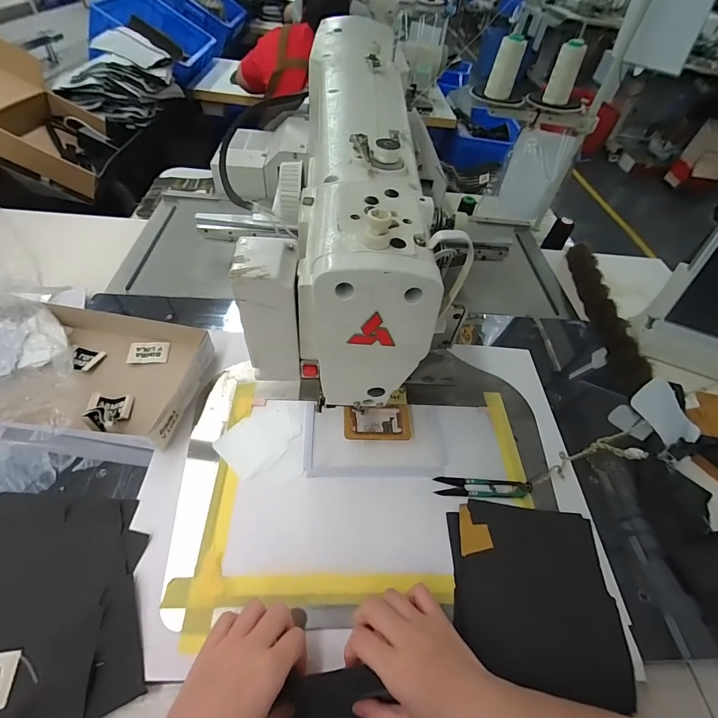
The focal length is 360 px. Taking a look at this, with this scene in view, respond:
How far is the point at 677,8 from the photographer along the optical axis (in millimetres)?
635

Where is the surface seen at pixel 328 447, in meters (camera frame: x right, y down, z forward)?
(-0.036, 0.107, 0.435)

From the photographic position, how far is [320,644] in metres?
0.319

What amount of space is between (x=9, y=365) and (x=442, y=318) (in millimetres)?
534

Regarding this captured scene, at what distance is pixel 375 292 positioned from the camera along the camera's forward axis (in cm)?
25.8

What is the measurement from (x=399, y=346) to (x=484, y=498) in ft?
0.763

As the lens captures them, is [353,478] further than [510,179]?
No

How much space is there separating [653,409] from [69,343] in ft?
2.621

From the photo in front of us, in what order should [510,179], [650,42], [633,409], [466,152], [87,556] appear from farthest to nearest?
[466,152] > [510,179] > [650,42] > [633,409] > [87,556]

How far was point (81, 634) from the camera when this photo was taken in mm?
301

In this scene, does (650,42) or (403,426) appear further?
(650,42)

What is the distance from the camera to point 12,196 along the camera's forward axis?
3.679ft

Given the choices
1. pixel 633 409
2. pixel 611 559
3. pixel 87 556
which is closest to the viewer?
pixel 87 556

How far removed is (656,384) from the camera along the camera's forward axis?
0.497m

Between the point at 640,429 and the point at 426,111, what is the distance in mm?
1646

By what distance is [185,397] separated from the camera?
0.434 metres

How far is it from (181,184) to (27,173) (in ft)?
1.520

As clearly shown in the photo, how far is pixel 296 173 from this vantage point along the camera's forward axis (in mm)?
407

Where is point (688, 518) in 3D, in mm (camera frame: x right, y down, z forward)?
(398, 193, 434)

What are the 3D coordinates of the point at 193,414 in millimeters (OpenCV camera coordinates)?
(-203, 68, 441)

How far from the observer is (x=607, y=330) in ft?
2.056

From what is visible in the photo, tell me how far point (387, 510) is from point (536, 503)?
17.6 cm
